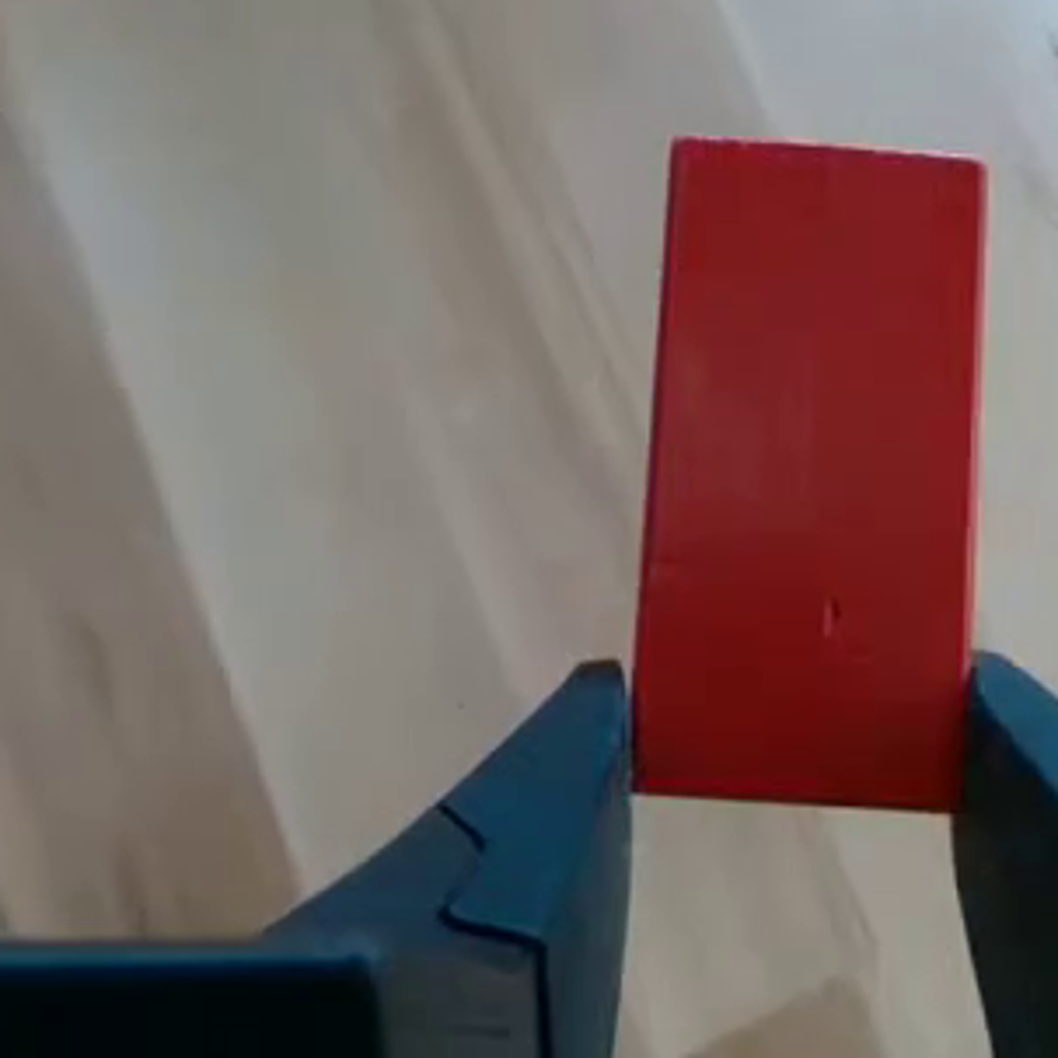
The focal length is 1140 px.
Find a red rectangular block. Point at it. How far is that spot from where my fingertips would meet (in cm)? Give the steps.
Where the fingertips would meet: at (783, 708), depth ≈ 10.9 cm
Red rectangular block: at (808, 532), depth ≈ 10.3 cm
Ahead = object depth - fingertip depth = 10.3 - 10.9 = -0.6 cm
Right of the fingertips ≈ 0.2 cm
Down from the fingertips ≈ -1.7 cm
Straight-line distance = sqrt(ahead^2 + right^2 + down^2) = sqrt((-0.6)^2 + 0.2^2 + (-1.7)^2) = 1.8 cm
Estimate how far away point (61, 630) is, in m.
0.184
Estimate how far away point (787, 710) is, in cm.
10.1
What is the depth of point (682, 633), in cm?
10.1
